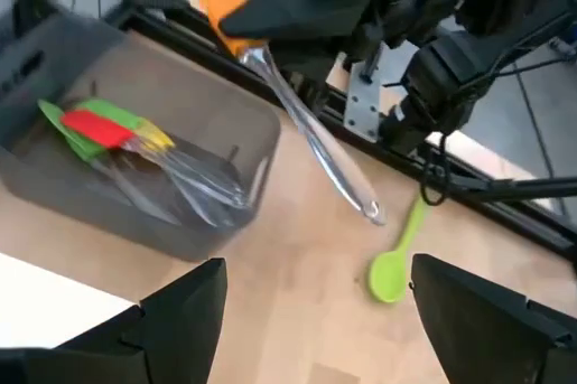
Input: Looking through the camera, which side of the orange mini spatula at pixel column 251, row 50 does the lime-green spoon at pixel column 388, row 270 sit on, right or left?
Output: Right.
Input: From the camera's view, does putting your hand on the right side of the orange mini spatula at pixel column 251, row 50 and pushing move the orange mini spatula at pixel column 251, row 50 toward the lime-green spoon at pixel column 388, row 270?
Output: No.
